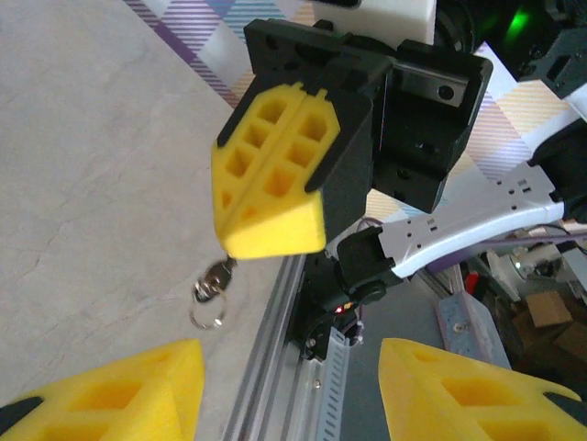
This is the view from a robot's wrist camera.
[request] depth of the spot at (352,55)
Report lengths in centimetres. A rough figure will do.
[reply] 13 centimetres
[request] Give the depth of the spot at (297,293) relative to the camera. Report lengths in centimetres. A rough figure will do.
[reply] 53 centimetres
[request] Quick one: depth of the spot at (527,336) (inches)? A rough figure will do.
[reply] 98 inches
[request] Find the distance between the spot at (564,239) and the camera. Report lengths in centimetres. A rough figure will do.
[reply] 56 centimetres
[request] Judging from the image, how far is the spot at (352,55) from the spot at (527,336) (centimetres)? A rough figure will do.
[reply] 299 centimetres
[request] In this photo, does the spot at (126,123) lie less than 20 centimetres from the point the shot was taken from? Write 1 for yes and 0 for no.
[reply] 0
